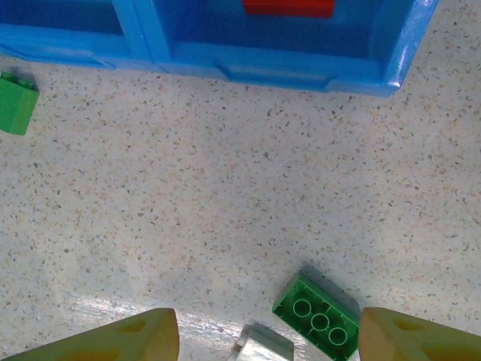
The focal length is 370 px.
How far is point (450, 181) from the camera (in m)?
0.269
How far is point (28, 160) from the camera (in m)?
0.301
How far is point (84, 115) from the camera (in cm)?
29.4
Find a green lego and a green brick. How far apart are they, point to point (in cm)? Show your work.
Green lego: at (9, 99), depth ≈ 28.4 cm
Green brick: at (327, 324), depth ≈ 26.2 cm
Gap across the image ≈ 29.3 cm
Depth gap = 28.4 − 26.2 = 2.2 cm
Total distance = √(gap across the image² + depth gap²) = √(29.3² + 2.2²) = 29.4 cm
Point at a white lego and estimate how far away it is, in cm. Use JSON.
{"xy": [264, 360], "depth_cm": 27.4}
